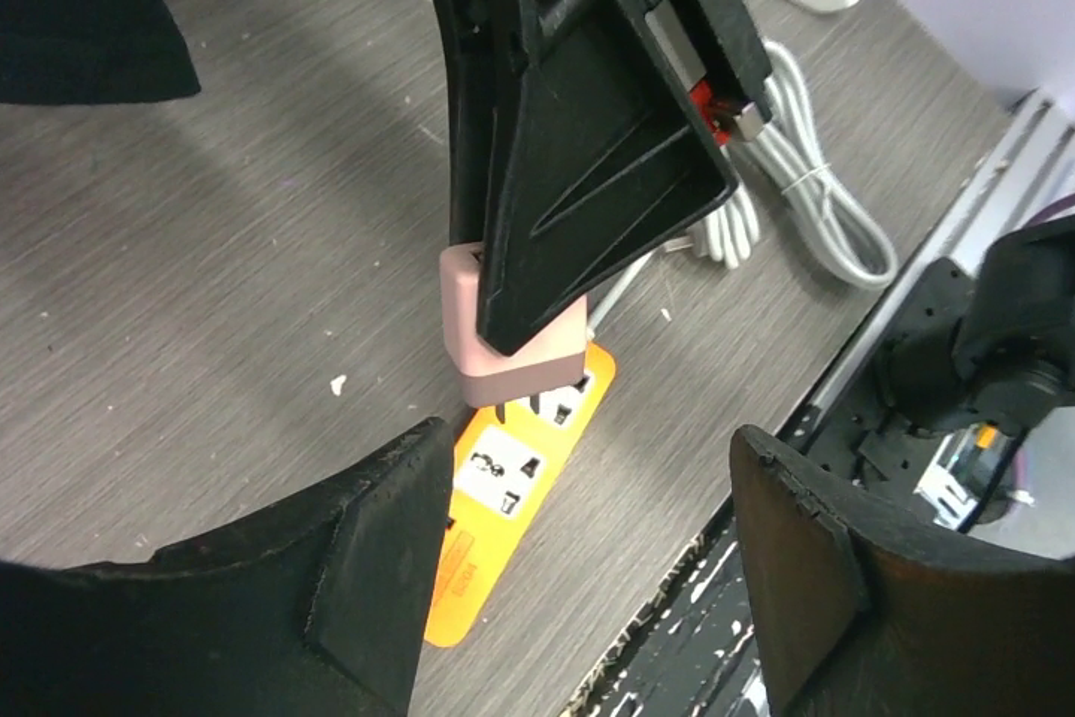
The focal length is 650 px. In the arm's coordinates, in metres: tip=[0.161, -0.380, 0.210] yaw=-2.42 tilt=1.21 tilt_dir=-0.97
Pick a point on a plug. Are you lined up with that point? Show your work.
Plug: pixel (500, 380)
Where the gripper would land if it went straight down: (492, 508)
Error right in the image ≈ -0.015 m
Error up in the image ≈ 0.027 m
Image right, in the arm's axes = (cos(yaw), sin(yaw)) = (cos(-2.42), sin(-2.42)) = (-0.751, -0.661)
Image up, in the arm's axes = (-sin(yaw), cos(yaw)) = (0.661, -0.751)
Move = error right · image right + error up · image up = -0.015 · (-0.751, -0.661) + 0.027 · (0.661, -0.751) = (0.029, -0.010) m
Target = tip + move = (0.161, -0.380) + (0.029, -0.010) = (0.190, -0.390) m
Length of the move = √(0.029² + (-0.010)²) = 0.031 m
Lined up (within 0.02 m)? 0.031 ≥ 0.02, so no
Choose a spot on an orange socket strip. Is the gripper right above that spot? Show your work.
Orange socket strip: pixel (514, 454)
Where the gripper would land if it went straight down: (492, 508)
Error right in the image ≈ 0.009 m
Error up in the image ≈ 0.025 m
Image right, in the arm's axes = (cos(yaw), sin(yaw)) = (cos(-2.42), sin(-2.42)) = (-0.751, -0.661)
Image up, in the arm's axes = (-sin(yaw), cos(yaw)) = (0.661, -0.751)
Move = error right · image right + error up · image up = 0.009 · (-0.751, -0.661) + 0.025 · (0.661, -0.751) = (0.010, -0.025) m
Target = tip + move = (0.161, -0.380) + (0.010, -0.025) = (0.171, -0.405) m
Length of the move = √(0.010² + (-0.025)²) = 0.027 m
Lined up (within 0.02 m)? 0.027 ≥ 0.02, so no
